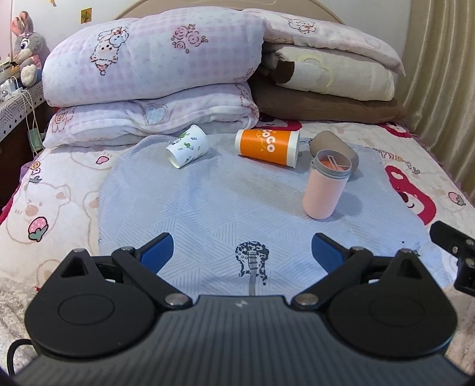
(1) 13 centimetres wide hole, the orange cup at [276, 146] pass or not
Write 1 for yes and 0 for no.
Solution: 1
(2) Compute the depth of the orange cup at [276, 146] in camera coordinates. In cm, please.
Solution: ~44.7 centimetres.
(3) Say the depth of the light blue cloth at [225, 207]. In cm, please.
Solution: ~39.2 centimetres.
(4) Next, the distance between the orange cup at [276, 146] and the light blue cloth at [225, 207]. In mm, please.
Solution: ~164 millimetres.
